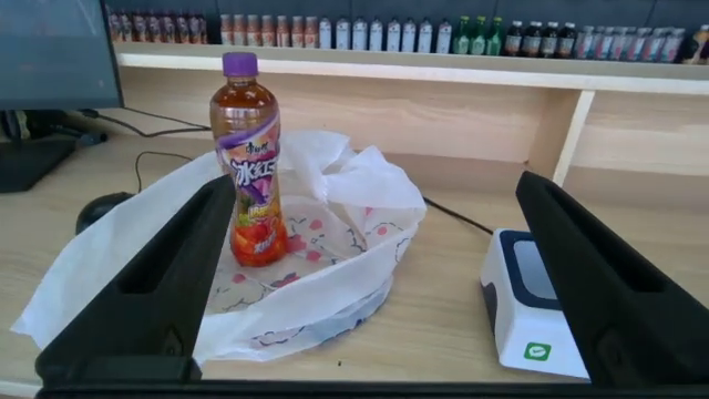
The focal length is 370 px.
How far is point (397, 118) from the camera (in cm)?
64.9
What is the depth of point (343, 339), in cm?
32.9
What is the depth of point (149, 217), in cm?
37.1
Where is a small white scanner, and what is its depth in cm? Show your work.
Pixel: (532, 305)
Edges: (492, 237), (544, 371)
Apparent size = √((544 − 492)² + (371 − 237)²) = 144 px
Physical size ≈ 12.2 cm
Distance from the camera = focal length × physical size ÷ apparent size = 370 × 12.2 ÷ 144 = 31.3 cm
